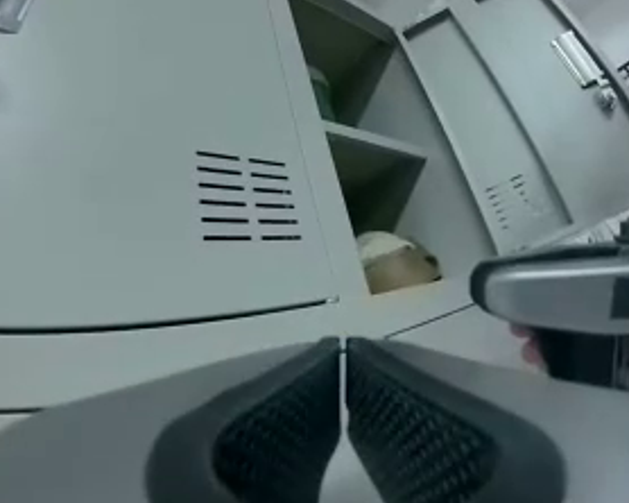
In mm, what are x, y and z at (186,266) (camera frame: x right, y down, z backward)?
(-66, 9, -177)

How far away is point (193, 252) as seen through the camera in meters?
0.181

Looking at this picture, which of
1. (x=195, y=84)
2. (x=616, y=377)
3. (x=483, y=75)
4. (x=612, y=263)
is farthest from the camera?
(x=483, y=75)

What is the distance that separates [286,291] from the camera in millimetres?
207

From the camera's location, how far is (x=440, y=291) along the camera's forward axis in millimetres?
298

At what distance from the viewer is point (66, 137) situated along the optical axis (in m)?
0.154

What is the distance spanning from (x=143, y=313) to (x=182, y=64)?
17.0 centimetres

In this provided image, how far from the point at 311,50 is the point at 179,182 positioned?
44.8cm

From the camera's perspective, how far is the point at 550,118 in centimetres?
38.0

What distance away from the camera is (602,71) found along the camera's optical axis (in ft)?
1.049

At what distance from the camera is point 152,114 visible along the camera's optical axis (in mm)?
189

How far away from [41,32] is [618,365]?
1.284ft

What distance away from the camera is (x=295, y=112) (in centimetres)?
26.5

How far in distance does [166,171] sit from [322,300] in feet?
0.401

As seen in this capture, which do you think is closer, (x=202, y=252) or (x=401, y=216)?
(x=202, y=252)

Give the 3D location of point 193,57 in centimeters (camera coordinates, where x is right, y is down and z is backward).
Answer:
(-9.3, -13.9, -21.9)

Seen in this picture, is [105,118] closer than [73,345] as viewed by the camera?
No

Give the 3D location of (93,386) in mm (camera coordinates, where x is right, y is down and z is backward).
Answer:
(-93, 61, -135)

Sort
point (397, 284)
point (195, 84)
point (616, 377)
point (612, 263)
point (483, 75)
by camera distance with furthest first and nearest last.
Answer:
point (483, 75)
point (397, 284)
point (195, 84)
point (616, 377)
point (612, 263)

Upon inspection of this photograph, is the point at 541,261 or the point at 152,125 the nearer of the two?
the point at 541,261

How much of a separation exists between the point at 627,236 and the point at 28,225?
1.078 feet

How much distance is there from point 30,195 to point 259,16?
0.261m

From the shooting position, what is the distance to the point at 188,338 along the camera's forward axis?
0.166 meters
